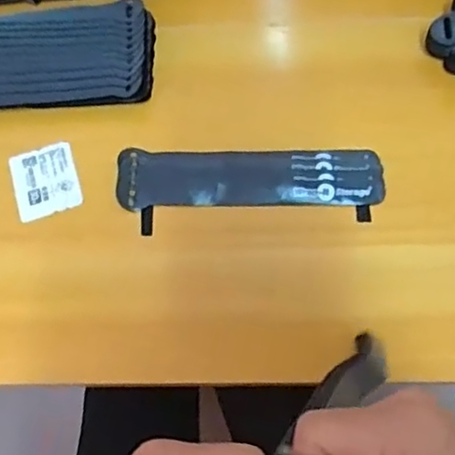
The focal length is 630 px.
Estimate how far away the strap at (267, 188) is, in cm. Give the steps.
Edge pixels: (115, 192), (385, 194)
Physical size ≈ 20.4 cm
Size in the image = sqrt((385 - 115)^2 + (194 - 192)^2) = 270 px
Distance = focal length * physical size / size in the image = 630 * 20.4 / 270 = 47.6 cm
